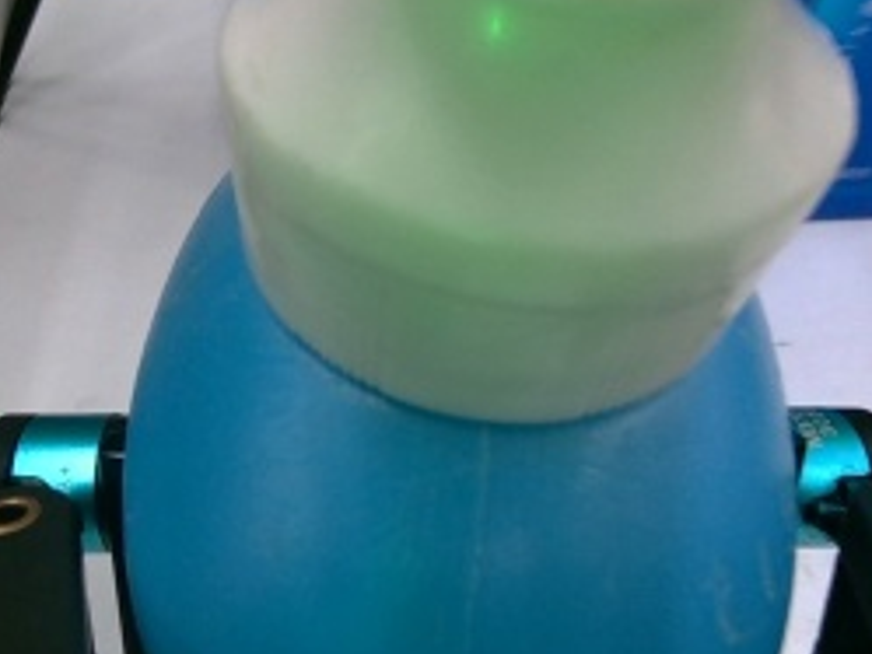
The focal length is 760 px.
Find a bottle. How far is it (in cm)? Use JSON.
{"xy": [464, 473], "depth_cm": 6.2}
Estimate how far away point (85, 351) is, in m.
0.275
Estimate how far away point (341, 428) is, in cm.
6.4
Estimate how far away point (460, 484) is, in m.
0.062
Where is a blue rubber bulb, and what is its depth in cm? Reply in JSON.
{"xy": [421, 578], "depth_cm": 6.1}
